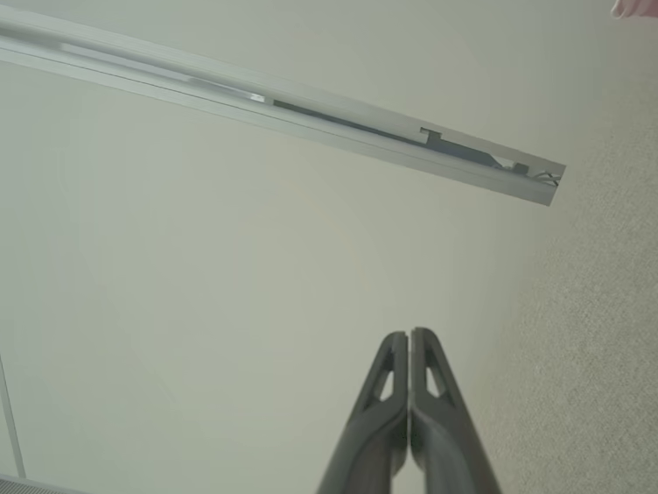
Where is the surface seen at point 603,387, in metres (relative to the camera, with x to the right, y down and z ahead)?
(0.163, 0.083, 0.227)

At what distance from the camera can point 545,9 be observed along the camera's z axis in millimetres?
623

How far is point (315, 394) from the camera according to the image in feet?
2.99

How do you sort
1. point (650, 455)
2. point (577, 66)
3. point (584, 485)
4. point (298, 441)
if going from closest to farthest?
1. point (650, 455)
2. point (584, 485)
3. point (577, 66)
4. point (298, 441)

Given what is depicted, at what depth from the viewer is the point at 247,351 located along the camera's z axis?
91.1 centimetres

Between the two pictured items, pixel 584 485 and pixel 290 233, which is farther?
pixel 290 233

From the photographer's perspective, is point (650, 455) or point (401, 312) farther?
point (401, 312)

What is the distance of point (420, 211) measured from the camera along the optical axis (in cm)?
75.6

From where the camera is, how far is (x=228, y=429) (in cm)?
97.8

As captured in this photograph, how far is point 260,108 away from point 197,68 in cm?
10.8

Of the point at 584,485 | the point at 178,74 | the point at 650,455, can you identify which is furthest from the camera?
the point at 178,74

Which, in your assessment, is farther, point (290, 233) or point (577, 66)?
point (290, 233)

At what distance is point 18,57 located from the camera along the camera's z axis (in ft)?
2.61

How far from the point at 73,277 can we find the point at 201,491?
0.58 m

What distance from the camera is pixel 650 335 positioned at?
7.88 inches

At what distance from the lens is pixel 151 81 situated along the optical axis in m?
0.78

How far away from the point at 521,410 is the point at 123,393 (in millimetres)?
909

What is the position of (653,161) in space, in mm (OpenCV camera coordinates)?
(201, -56, 247)

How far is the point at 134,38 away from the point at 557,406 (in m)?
0.80

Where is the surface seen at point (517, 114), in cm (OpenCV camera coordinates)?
(29.7, -21.2, 67.4)

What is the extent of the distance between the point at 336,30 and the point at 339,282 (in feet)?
1.35

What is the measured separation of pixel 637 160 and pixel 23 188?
0.95 metres

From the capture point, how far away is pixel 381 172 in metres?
0.76
